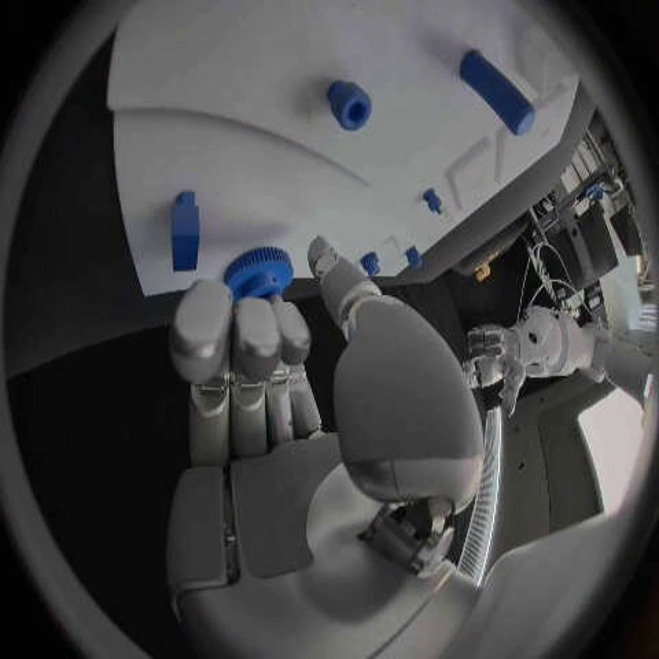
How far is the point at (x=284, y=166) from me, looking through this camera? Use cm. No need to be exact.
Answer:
8 centimeters
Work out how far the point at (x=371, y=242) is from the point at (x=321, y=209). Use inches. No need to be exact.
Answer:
4 inches
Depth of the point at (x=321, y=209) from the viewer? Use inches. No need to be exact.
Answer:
5 inches
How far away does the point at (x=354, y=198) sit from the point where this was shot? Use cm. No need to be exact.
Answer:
13 centimeters
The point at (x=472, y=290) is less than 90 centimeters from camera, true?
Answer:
no
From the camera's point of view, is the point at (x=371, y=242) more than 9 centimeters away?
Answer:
yes
